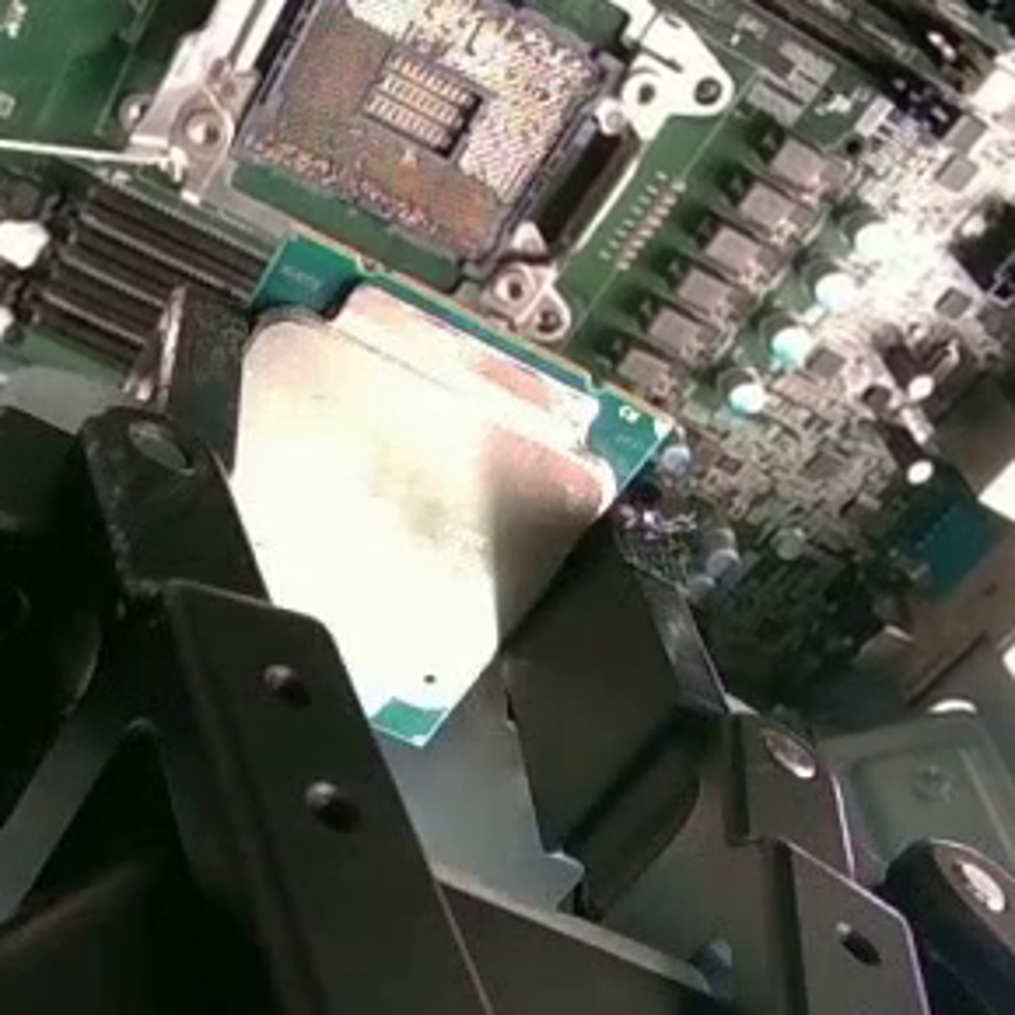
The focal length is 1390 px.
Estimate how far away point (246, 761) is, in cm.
8.0
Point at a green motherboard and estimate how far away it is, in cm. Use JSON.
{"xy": [768, 54], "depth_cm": 26.1}
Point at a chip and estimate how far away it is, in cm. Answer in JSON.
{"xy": [425, 96], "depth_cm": 26.6}
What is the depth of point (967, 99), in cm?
25.2
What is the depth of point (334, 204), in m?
0.281
